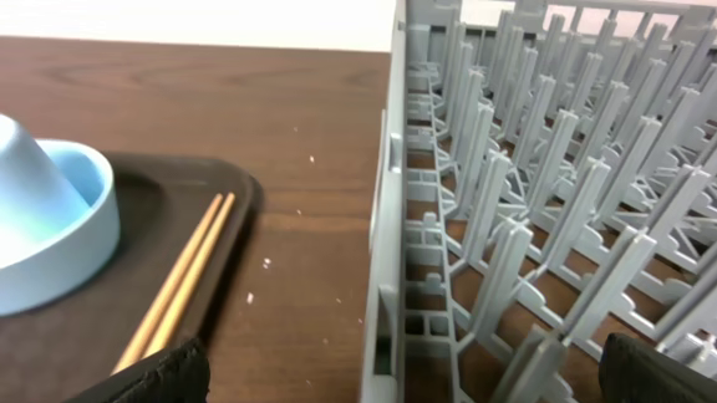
> How much farther forward along the approach axis is the black tray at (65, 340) than the fingertips? Measure in inches. Roughly is fine.
4
> In the left-right direction, how far is the black tray from the fingers? Measure in inches. Roughly is fine. Count right as positive.
-7
